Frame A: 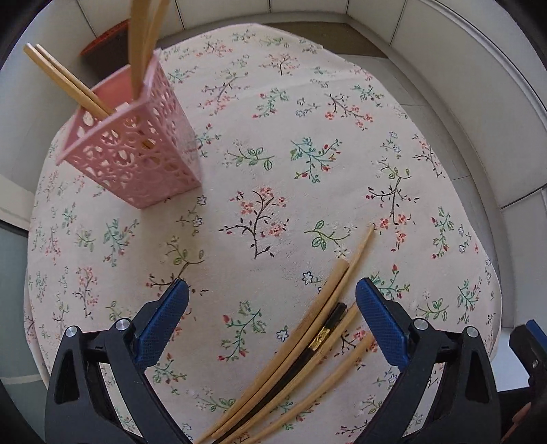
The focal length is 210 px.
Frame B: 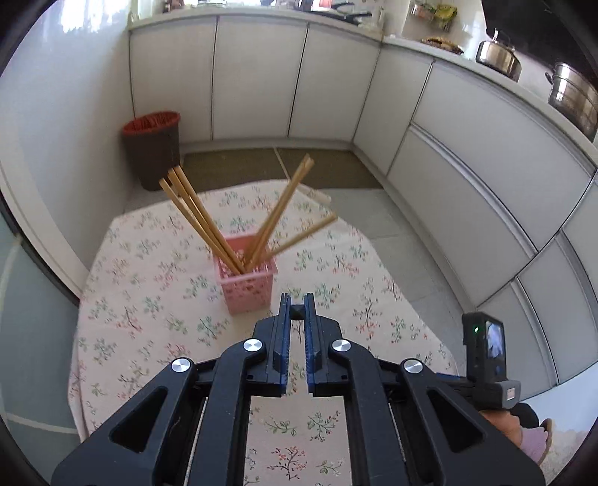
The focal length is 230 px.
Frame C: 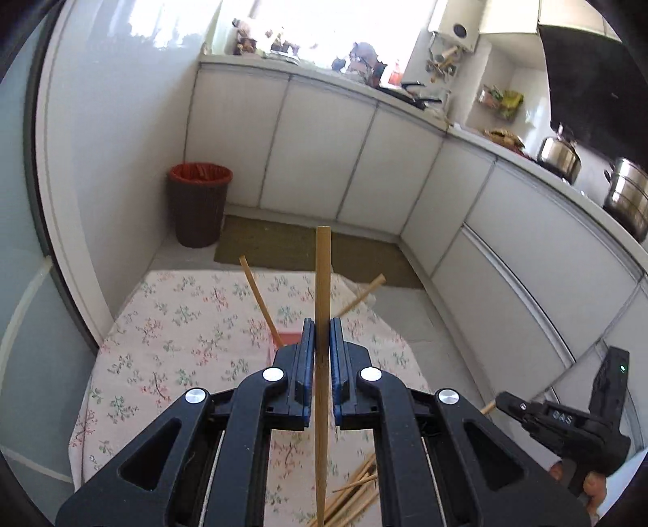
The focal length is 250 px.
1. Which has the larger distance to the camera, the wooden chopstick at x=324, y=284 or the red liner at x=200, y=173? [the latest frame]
The red liner.
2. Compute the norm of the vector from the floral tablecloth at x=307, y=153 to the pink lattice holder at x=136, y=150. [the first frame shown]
0.137m.
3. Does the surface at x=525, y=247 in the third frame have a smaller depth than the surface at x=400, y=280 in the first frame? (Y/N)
N.
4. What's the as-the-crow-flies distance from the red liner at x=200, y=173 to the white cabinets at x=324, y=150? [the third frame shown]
0.557m.
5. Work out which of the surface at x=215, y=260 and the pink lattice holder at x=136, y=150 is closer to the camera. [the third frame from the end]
The pink lattice holder at x=136, y=150.
